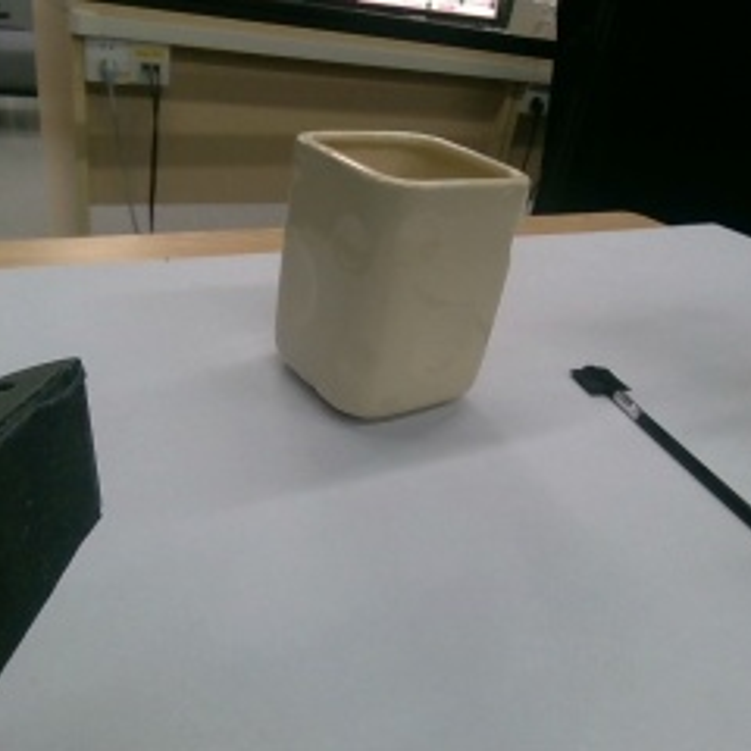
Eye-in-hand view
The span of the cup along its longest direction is 0.134 m.
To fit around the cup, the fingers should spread 0.094 m.
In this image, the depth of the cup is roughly 0.245 m.
